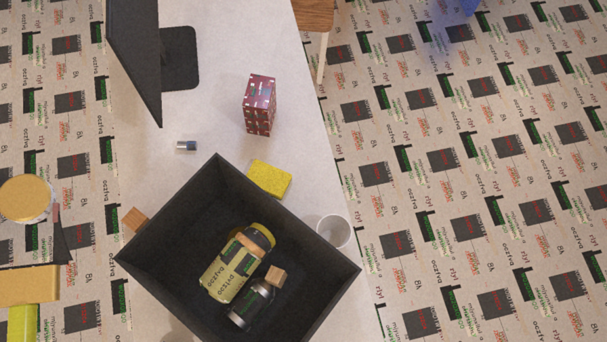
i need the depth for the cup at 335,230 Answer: About 1130 millimeters.
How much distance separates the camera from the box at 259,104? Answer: Maybe 1081 millimeters.
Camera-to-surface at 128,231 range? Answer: Around 1120 millimeters.
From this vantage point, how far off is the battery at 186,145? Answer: About 1182 millimeters from the camera.
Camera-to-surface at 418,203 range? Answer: Maybe 2172 millimeters.
